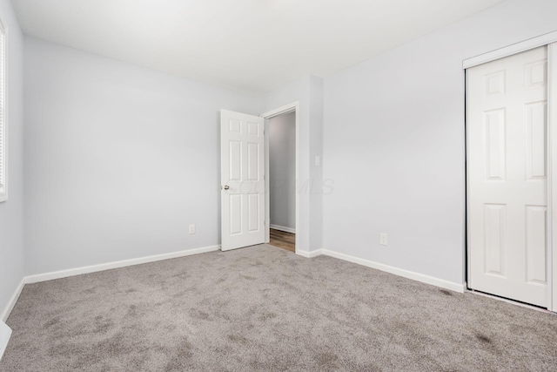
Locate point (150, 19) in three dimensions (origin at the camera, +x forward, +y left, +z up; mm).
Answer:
(2295, 1130, 1474)

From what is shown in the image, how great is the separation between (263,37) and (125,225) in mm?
2625

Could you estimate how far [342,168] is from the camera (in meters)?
3.37

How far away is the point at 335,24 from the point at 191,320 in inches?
109

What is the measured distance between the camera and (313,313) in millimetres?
1950

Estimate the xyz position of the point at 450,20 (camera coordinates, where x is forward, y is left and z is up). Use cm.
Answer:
(233, -155, 149)

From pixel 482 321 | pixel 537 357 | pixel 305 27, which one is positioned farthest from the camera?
pixel 305 27

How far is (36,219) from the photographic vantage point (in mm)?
2586

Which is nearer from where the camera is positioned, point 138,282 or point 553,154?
point 553,154

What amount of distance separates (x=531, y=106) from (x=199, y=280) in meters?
3.23

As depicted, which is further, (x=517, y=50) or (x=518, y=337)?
(x=517, y=50)

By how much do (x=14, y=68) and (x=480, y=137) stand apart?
404 centimetres

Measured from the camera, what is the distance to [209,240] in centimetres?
379

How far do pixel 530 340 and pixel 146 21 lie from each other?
147 inches

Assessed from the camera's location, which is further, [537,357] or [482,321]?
[482,321]

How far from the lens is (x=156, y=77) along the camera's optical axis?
3.32 meters

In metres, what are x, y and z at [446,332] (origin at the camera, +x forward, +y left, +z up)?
(1.69, -1.10, -0.96)

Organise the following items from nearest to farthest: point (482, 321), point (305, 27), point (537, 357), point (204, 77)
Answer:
1. point (537, 357)
2. point (482, 321)
3. point (305, 27)
4. point (204, 77)

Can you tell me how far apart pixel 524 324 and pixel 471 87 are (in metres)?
1.89

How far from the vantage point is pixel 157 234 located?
3.33 metres

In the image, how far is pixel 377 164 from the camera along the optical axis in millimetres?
2982

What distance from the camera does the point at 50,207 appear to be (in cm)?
265

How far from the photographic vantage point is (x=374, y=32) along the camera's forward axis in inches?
99.7
